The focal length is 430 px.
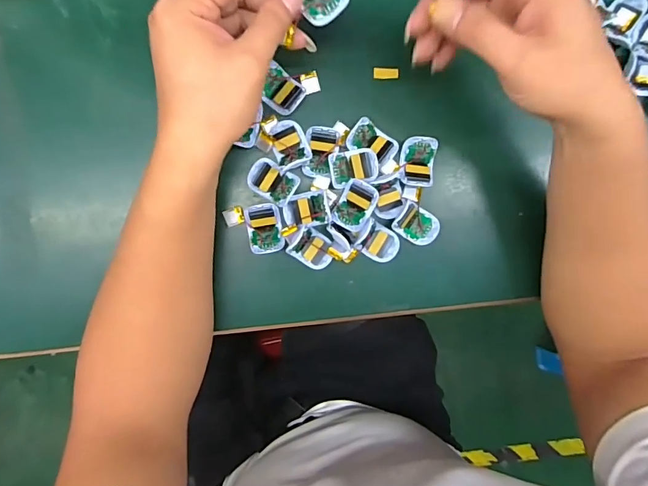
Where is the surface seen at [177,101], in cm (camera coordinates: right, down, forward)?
(-9.1, -8.8, 26.4)

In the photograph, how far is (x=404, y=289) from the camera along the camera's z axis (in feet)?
1.363

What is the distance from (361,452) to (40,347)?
1.022 ft

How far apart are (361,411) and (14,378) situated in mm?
1059

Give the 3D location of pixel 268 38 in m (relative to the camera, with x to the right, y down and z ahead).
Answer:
(-0.035, -0.128, 0.269)

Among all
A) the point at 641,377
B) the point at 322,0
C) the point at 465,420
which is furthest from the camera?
the point at 465,420

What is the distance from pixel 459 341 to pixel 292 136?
43.75 inches

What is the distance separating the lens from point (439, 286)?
1.358 ft

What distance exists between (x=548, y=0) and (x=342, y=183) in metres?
0.186

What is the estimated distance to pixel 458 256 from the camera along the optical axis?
41.9cm

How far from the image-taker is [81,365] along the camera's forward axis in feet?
1.026

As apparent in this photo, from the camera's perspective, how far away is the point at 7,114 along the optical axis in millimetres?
351

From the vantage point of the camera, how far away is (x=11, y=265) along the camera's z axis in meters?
0.361

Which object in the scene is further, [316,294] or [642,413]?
[316,294]

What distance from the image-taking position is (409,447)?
16.37 inches

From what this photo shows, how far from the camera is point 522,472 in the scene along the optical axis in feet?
3.966

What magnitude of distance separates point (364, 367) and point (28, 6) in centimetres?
48.5

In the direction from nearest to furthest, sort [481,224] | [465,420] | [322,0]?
[322,0], [481,224], [465,420]

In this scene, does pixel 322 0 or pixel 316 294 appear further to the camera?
pixel 316 294

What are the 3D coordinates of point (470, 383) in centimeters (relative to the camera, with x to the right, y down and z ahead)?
(44.0, 42.3, 129.4)

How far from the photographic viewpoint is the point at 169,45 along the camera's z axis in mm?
253

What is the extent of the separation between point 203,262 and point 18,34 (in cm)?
24.7

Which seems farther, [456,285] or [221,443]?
[221,443]
